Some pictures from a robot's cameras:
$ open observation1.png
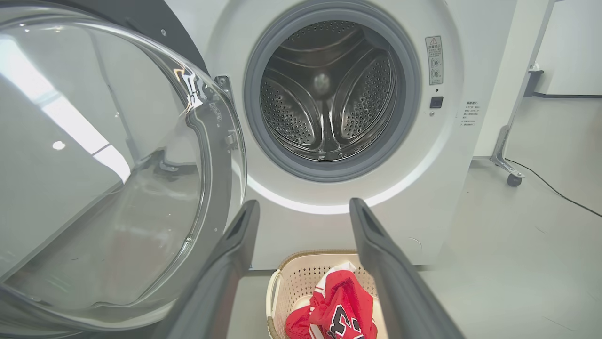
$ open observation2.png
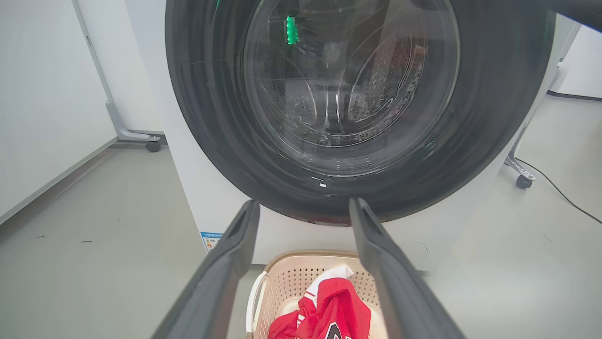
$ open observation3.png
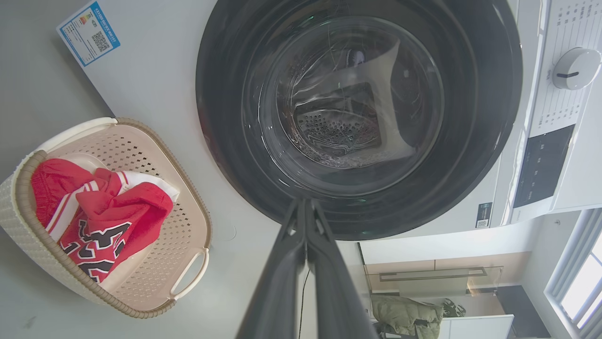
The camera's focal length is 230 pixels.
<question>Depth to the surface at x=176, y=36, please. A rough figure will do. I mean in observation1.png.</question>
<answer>28 centimetres</answer>
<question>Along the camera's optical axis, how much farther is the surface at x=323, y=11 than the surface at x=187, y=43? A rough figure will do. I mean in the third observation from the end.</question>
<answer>8 centimetres</answer>
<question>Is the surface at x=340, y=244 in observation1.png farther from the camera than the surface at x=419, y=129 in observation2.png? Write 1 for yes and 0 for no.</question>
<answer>1</answer>
